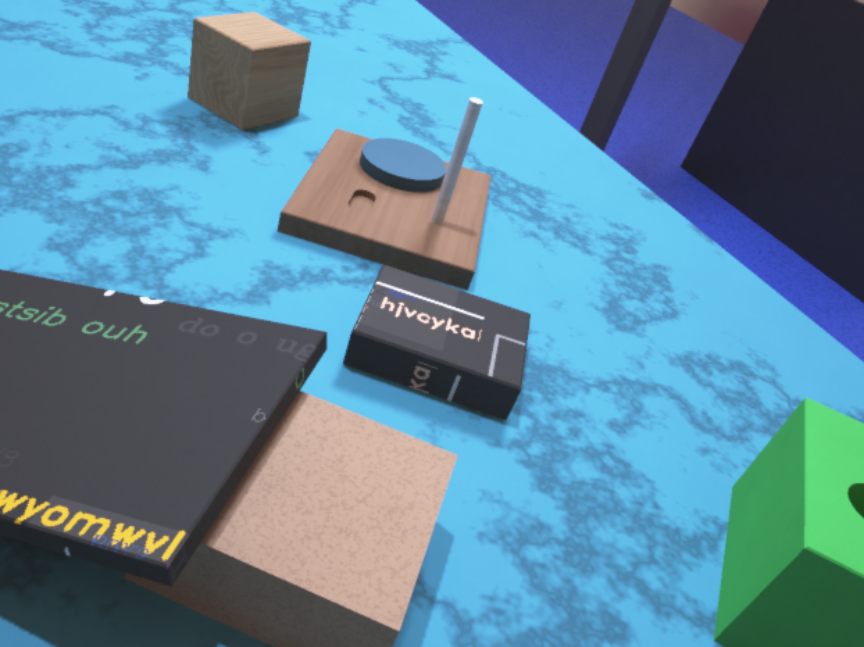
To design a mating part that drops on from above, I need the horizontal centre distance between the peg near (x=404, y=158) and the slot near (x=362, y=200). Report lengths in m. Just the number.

0.042

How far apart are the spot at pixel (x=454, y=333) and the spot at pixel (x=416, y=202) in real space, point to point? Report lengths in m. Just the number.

0.099

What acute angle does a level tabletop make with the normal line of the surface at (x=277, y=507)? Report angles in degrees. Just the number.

90

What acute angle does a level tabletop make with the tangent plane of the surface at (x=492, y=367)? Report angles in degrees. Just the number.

0

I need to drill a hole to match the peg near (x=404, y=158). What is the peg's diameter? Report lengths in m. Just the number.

0.040

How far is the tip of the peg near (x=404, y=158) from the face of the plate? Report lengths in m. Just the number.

0.006

